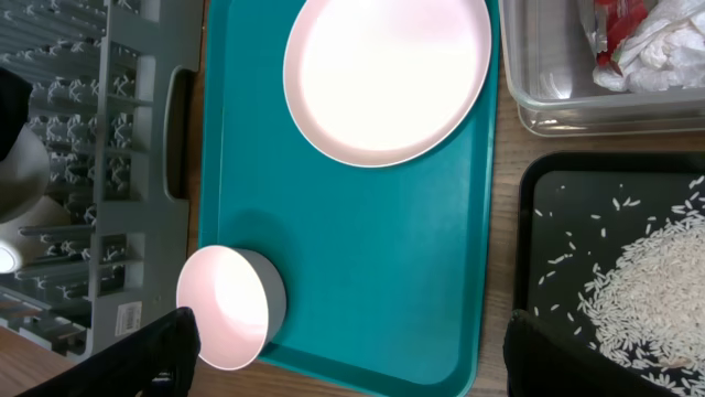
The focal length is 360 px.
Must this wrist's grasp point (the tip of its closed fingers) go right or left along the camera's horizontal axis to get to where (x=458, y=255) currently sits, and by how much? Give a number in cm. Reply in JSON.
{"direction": "right", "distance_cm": 9.1}

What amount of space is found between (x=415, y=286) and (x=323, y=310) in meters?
0.098

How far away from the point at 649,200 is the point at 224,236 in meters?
0.386

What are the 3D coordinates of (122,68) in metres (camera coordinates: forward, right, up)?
(0.357, -0.228, 0.129)

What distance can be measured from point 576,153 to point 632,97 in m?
0.099

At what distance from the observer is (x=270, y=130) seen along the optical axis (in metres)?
0.377

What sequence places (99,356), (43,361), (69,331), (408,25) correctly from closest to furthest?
(99,356), (408,25), (69,331), (43,361)

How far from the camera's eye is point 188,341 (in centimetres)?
9.0

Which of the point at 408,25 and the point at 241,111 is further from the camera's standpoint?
the point at 241,111

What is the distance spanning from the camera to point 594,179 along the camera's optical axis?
253 millimetres

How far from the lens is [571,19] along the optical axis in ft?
0.854

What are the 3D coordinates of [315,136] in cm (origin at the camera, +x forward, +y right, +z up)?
(33.6, -3.2, 5.7)

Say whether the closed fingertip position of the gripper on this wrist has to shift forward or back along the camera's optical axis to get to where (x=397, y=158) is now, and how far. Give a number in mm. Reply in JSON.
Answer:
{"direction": "forward", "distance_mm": 210}

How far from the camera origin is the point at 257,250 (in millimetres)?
385

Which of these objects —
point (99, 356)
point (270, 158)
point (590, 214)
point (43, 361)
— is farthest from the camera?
point (43, 361)

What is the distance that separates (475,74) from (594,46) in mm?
90

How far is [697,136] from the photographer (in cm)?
23.0

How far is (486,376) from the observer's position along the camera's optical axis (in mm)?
286

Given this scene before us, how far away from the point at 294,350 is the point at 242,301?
7.7 centimetres

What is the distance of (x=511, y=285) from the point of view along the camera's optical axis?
0.912ft

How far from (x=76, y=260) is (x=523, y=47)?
1.947ft

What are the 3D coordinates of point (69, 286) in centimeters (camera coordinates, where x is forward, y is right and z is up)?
(46.1, -36.4, -11.6)

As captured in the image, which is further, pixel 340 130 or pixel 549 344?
pixel 340 130

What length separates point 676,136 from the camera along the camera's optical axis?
0.770ft

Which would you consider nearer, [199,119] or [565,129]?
[565,129]

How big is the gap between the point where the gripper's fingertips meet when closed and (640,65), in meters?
0.224

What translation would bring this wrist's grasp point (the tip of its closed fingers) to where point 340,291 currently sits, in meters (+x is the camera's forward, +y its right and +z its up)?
(0.247, -0.008, -0.056)
